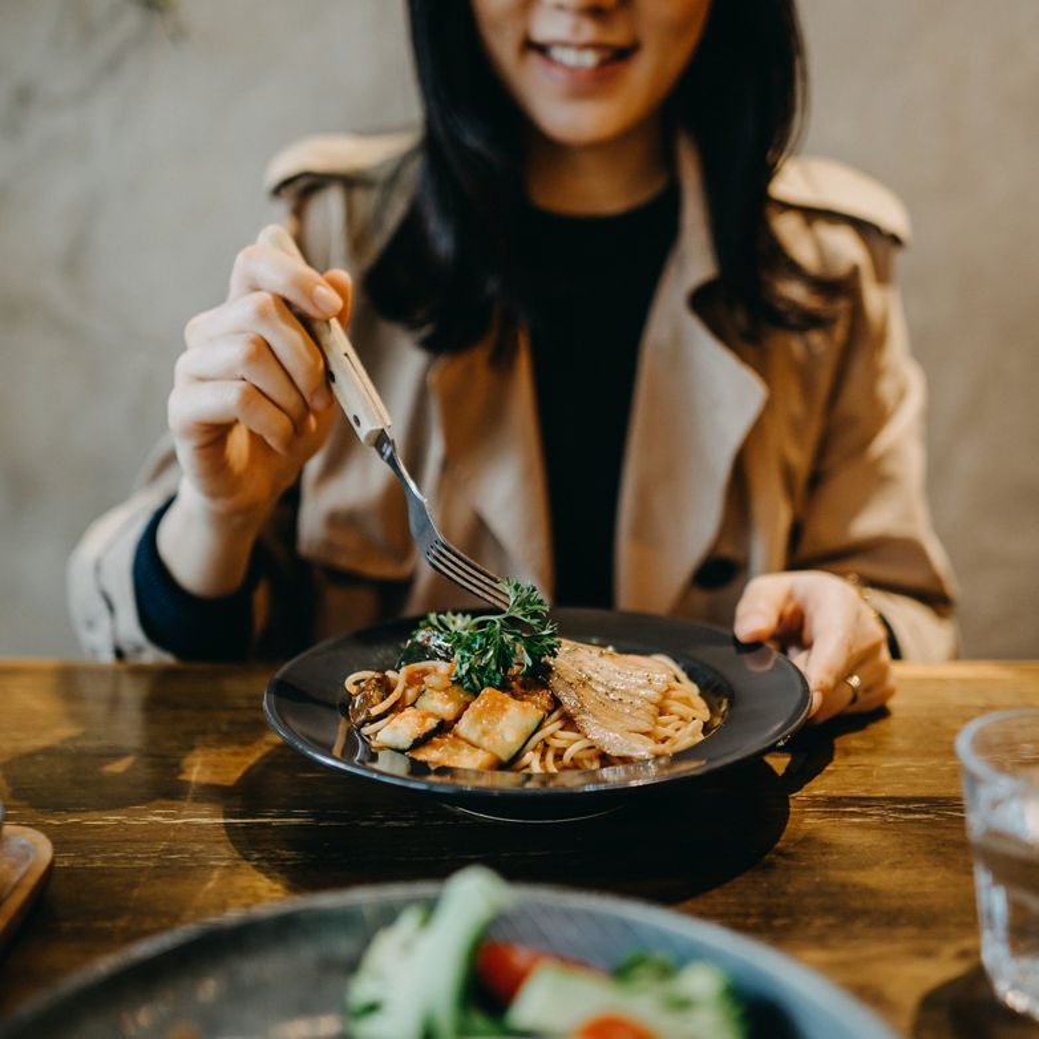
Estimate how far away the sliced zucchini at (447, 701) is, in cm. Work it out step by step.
Edges: (424, 690), (465, 710)
Physical size ≈ 1.8 cm
Apparent size = √((465 - 424)² + (710 - 690)²) = 46 px
Focal length ≈ 1290 px
Distance = focal length · physical size / apparent size = 1290 · 1.8 / 46 = 50.5 cm
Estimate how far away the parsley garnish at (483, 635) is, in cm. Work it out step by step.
Edges: (452, 677), (556, 627)
Physical size ≈ 4.6 cm
Apparent size = √((556 - 452)² + (677 - 627)²) = 115 px
Distance = focal length · physical size / apparent size = 1290 · 4.6 / 115 = 51.6 cm
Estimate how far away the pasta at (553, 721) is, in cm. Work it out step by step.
Edges: (362, 735), (698, 689)
Physical size ≈ 13.3 cm
Apparent size = √((698 - 362)² + (735 - 689)²) = 339 px
Distance = focal length · physical size / apparent size = 1290 · 13.3 / 339 = 50.6 cm
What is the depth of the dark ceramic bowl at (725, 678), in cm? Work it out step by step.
Edges: (272, 729), (809, 695)
Physical size ≈ 20.2 cm
Apparent size = √((809 - 272)² + (729 - 695)²) = 538 px
Distance = focal length · physical size / apparent size = 1290 · 20.2 / 538 = 48.4 cm
